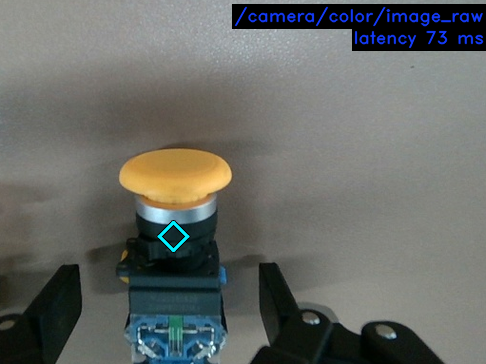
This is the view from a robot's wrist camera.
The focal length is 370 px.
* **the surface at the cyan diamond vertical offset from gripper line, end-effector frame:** up by 3.0 centimetres
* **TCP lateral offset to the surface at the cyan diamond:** right by 0.4 centimetres
